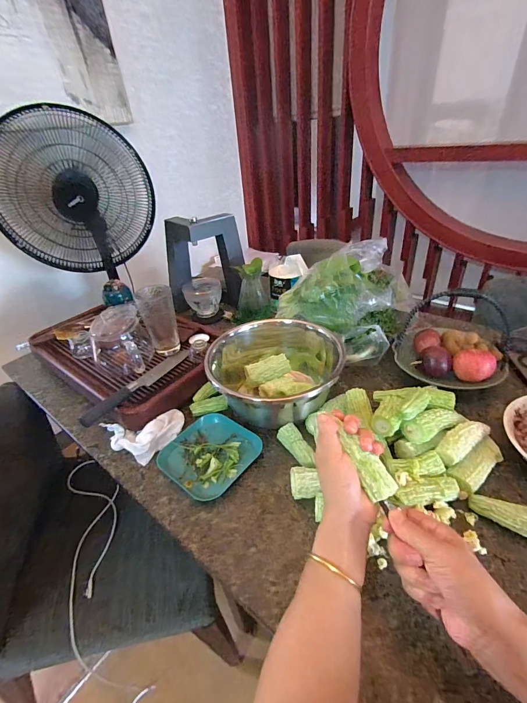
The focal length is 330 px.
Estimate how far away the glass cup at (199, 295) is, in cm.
99.7
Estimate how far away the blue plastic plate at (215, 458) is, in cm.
57.1
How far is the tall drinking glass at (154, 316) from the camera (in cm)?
72.3
